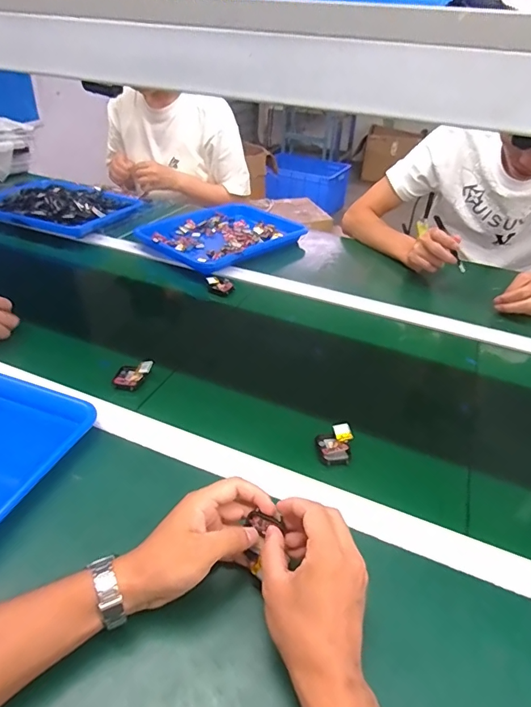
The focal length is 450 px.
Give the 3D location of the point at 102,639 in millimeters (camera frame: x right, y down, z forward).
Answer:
(-130, 230, 353)

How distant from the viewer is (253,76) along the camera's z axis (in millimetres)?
309

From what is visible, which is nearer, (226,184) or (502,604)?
(502,604)

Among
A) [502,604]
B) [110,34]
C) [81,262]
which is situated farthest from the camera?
[81,262]

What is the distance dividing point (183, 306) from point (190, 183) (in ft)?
1.231

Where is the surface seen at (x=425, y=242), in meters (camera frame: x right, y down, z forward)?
(0.295, -0.204, 0.830)

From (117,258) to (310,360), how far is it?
2.304ft

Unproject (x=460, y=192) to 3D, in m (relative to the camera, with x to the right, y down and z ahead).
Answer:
(0.415, -0.343, 0.962)

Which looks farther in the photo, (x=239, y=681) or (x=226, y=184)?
(x=226, y=184)

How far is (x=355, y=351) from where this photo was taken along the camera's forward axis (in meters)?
1.359

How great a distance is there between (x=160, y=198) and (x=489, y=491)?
3.384 ft

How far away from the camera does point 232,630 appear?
36.9 cm

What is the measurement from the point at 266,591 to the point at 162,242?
73.0 centimetres

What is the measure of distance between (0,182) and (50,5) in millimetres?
1083

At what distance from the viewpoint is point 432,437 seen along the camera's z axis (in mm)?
1127

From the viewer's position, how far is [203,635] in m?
0.366

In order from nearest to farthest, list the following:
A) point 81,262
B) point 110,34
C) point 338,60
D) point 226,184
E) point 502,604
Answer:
point 338,60 → point 110,34 → point 502,604 → point 81,262 → point 226,184

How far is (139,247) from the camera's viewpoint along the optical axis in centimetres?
94.4

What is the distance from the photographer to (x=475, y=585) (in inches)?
15.98

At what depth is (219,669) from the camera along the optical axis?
1.137ft

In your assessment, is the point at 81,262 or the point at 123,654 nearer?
the point at 123,654

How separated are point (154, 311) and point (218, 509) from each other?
3.726 ft

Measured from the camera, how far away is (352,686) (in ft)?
0.949
